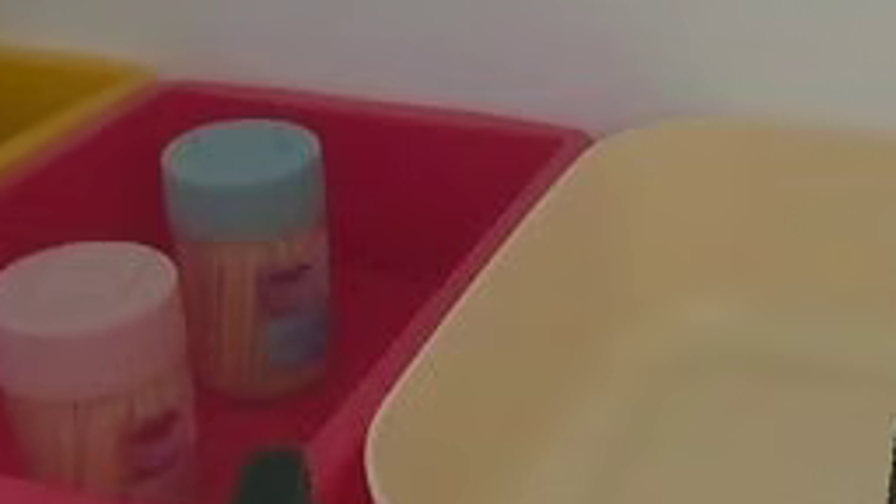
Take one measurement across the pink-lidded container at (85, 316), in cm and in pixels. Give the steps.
True size ≈ 4.5 cm
Edge pixels: (1, 393), (185, 368)
Apparent size = √((185 − 1)² + (393 − 368)²) = 186 px
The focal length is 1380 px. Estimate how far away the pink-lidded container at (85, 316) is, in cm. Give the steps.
Depth = focal length × true size / apparent size = 1380 × 4.5 / 186 = 33.4 cm
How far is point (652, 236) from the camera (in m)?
0.47
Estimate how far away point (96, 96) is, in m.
0.54
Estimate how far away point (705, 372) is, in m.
0.47
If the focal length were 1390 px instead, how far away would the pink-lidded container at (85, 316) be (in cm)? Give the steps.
Depth = focal length × true size / apparent size = 1390 × 4.5 / 186 = 33.6 cm
